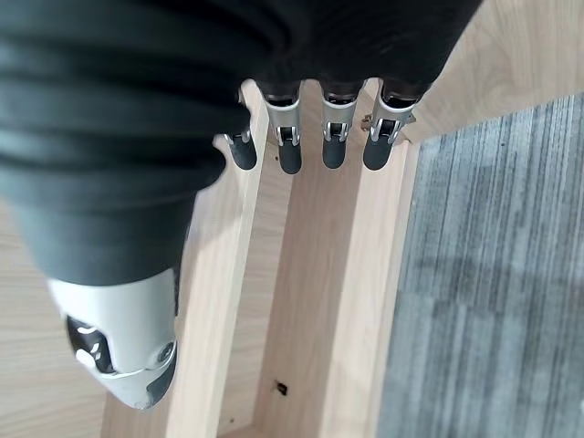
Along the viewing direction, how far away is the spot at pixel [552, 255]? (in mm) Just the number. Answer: 492
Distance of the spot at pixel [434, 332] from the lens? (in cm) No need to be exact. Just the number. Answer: 60
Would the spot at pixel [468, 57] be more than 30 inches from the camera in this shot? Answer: no
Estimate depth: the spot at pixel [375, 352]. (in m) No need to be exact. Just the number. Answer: 0.62
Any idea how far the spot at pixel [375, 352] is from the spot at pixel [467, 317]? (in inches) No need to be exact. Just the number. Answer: 8
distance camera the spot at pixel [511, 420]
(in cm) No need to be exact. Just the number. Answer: 50
